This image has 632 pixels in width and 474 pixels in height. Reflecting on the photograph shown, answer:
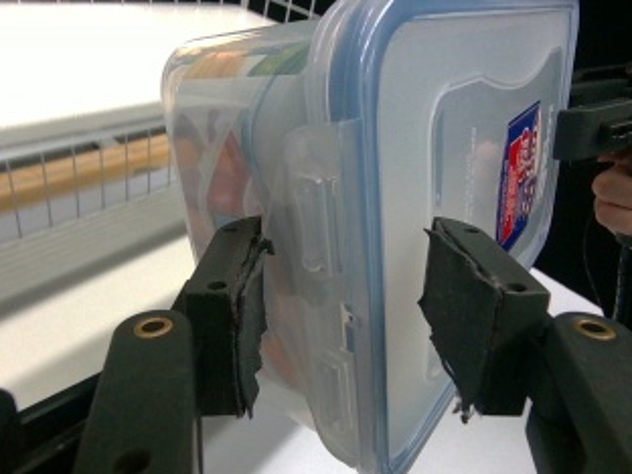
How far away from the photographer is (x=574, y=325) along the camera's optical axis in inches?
2.79

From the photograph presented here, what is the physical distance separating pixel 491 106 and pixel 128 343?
0.15 metres

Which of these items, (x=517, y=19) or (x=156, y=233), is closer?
(x=517, y=19)

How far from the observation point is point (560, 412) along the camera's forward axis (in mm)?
67

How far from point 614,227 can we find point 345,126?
27.2cm

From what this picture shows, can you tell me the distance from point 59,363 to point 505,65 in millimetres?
313

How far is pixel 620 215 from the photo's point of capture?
27.6cm

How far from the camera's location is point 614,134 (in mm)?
212

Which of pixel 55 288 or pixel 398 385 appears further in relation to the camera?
pixel 55 288

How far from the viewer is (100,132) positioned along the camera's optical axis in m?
0.20

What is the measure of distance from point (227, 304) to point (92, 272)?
32.8 centimetres

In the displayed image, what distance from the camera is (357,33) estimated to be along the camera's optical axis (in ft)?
0.27

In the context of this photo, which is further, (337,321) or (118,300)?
(118,300)

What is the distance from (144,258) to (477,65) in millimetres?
325

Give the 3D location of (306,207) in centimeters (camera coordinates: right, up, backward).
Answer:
(-0.2, 0.6, -9.8)

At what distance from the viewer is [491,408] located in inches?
3.20

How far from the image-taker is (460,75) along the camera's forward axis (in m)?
0.13

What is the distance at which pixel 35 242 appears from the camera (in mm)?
365

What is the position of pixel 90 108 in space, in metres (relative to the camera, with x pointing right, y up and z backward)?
(-0.099, 0.056, -0.190)

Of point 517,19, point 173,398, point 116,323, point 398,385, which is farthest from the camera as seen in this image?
point 116,323

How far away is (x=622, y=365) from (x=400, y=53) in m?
0.07

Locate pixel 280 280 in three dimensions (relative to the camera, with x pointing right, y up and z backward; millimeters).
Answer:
(-10, -12, -118)

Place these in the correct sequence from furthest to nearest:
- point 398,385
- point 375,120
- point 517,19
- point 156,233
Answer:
1. point 156,233
2. point 517,19
3. point 398,385
4. point 375,120
